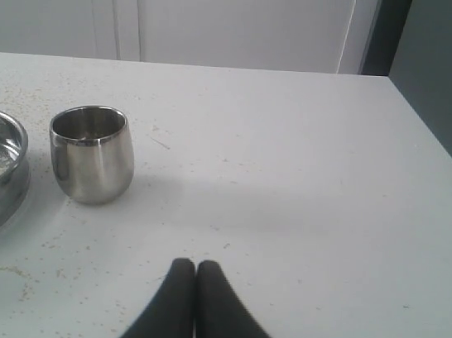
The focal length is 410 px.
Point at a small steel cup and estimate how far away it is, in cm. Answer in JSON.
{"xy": [93, 157], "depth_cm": 37.6}
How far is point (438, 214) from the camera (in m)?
0.418
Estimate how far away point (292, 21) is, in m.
0.951
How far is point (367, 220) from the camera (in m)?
0.409
